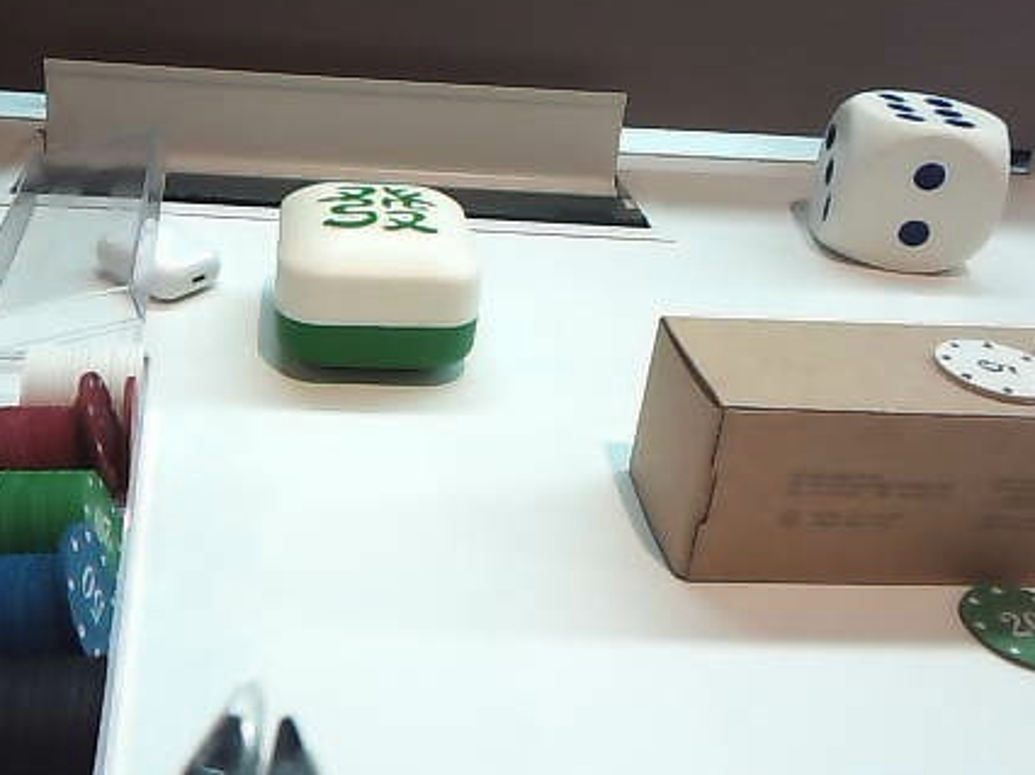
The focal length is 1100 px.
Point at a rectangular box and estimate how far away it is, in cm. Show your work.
Pixel: (888, 445)
Opposite edges: (872, 583), (877, 323)
Size in the image = √((877 − 872)² + (583 − 323)²) = 260 px
True size ≈ 9.0 cm
Depth = focal length × true size ÷ size in the image = 1100 × 9.0 ÷ 260 = 38.1 cm
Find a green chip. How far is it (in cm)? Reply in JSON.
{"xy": [1021, 628], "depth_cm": 35.5}
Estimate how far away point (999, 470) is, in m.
0.354
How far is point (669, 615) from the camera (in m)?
0.351
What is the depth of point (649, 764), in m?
0.299
